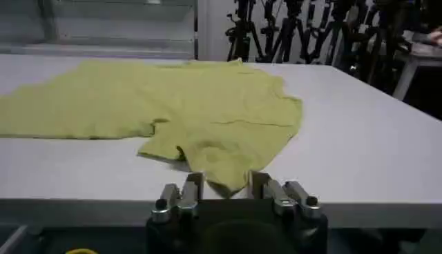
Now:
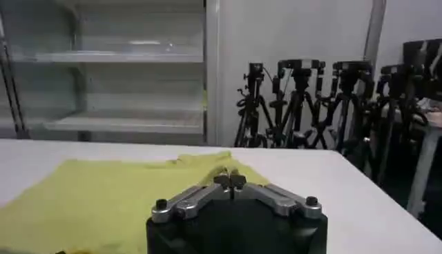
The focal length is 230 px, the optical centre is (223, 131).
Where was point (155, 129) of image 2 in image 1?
[140, 55]
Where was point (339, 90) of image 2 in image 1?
[330, 19]
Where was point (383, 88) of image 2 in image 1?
[373, 18]
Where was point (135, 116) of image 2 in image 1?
[116, 43]
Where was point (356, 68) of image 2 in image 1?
out of view
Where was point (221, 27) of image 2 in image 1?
out of view
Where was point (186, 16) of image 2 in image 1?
out of view
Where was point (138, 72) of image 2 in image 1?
out of view
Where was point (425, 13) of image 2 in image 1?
out of view
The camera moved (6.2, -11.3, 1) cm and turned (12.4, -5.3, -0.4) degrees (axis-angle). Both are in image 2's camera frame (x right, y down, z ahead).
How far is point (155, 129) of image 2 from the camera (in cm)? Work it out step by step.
In image 1: (140, 55)
Lens distortion: small
Without the rotation = (140, 55) rotated by (-12.4, 5.3, 0.4) degrees = (167, 108)
Parallax in y = 108 - 129 = -21 px
Pixels from centre = 108 - 131 = -23 px
Depth = (focal length · move down - pixels from centre · move ahead) / parallax = (230 · (-11.3) - (-23) · 1) / (-21) = (-2599 - (-23)) / (-21) = -2576 / (-21) = 122.7 cm
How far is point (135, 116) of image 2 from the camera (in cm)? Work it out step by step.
In image 1: (116, 43)
Lens distortion: small
Without the rotation = (116, 43) rotated by (-12.4, 5.3, 0.4) degrees = (146, 98)
Parallax in y = 98 - 116 = -18 px
Pixels from centre = 98 - 131 = -33 px
Depth = (focal length · move down - pixels from centre · move ahead) / parallax = (230 · (-11.3) - (-33) · 1) / (-18) = (-2599 - (-33)) / (-18) = -2566 / (-18) = 142.6 cm
